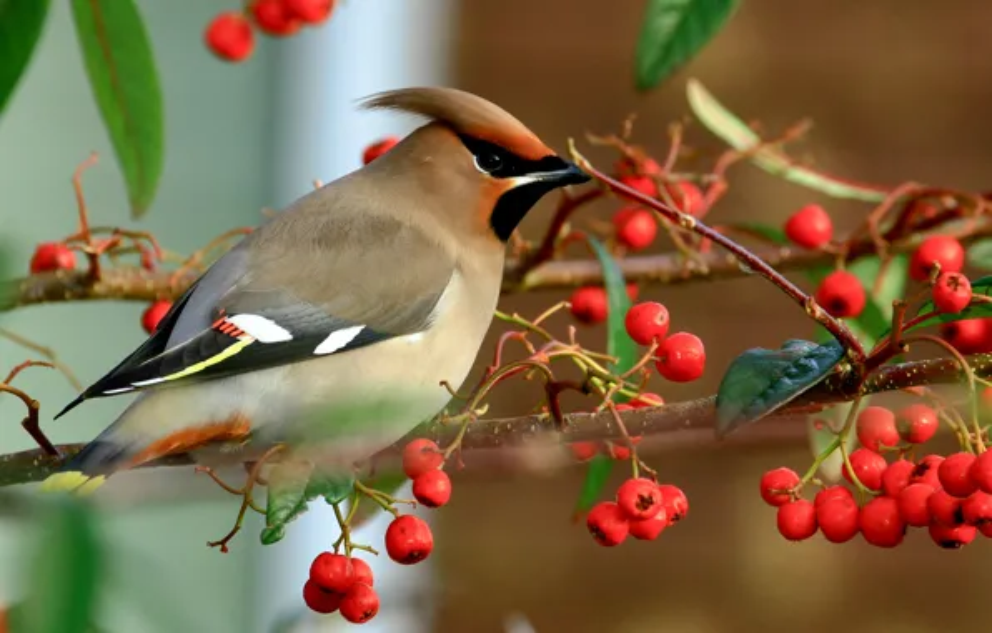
The bird at pixel (337, 302) has a width of 7.8 centimeters.
The bird at pixel (337, 302) lies at a distance from the green leaf at pixel (620, 353) of about 8.8 centimeters.
